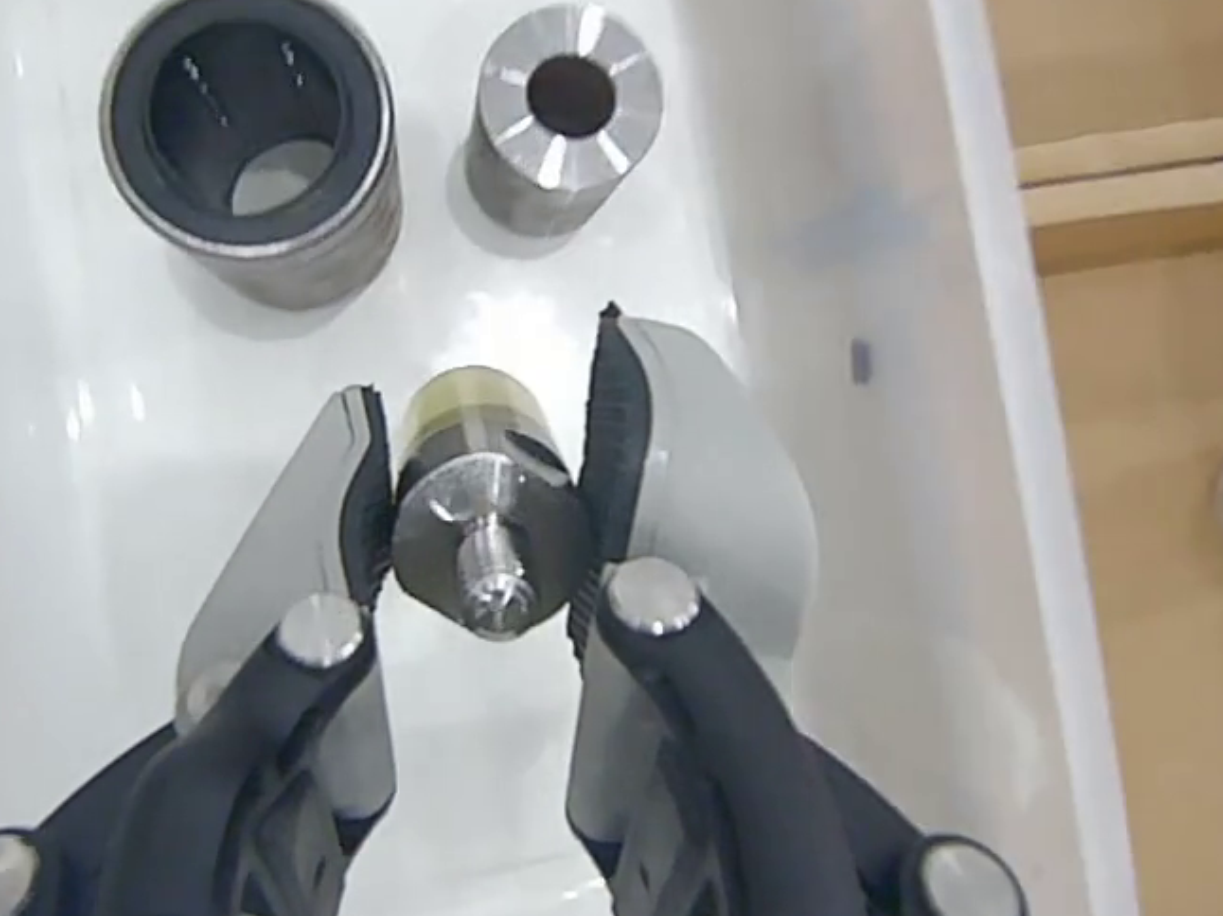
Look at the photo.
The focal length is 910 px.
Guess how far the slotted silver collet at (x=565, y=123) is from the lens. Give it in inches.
The slotted silver collet at (x=565, y=123) sits about 7.7 in away.

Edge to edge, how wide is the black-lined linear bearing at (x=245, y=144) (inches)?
Roughly 2.1 in.

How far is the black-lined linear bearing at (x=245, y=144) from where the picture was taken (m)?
The depth is 0.212 m.

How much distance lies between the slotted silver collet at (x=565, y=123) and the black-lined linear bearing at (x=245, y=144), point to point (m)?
Around 0.076 m, point to point.

